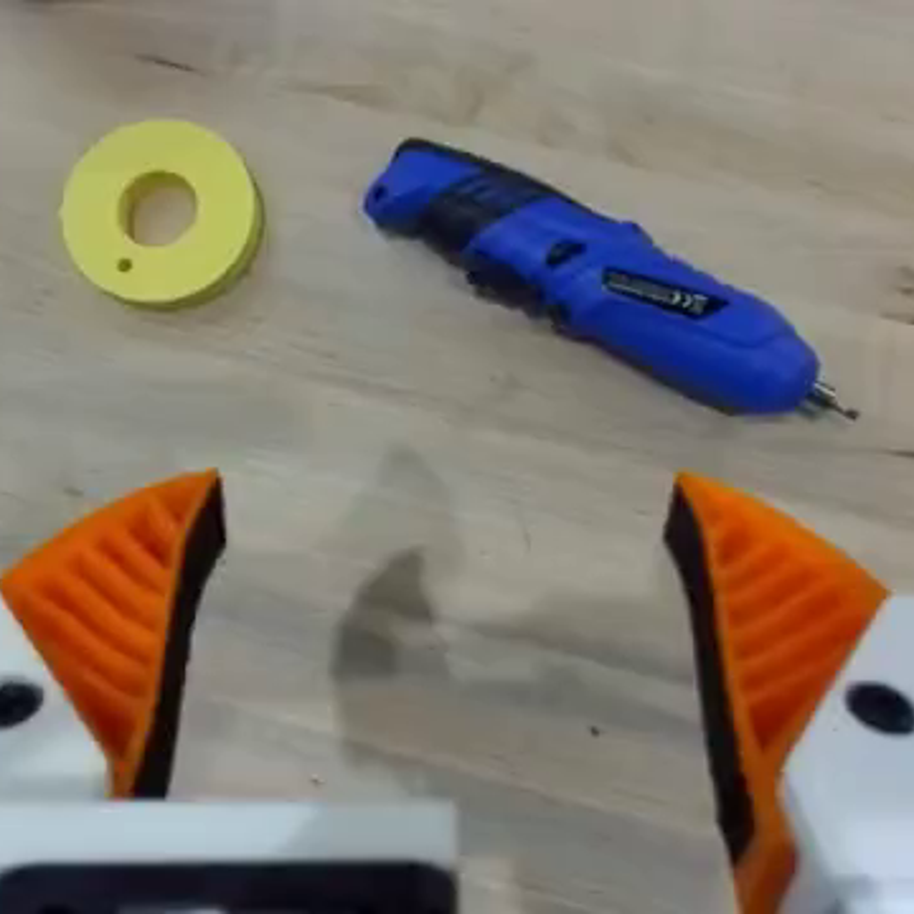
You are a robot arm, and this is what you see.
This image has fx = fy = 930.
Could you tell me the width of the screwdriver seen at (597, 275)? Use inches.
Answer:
Approximately 2.0 inches.
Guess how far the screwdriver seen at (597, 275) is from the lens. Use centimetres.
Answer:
Approximately 38.7 centimetres.
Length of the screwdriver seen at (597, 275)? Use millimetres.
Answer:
Approximately 223 millimetres.
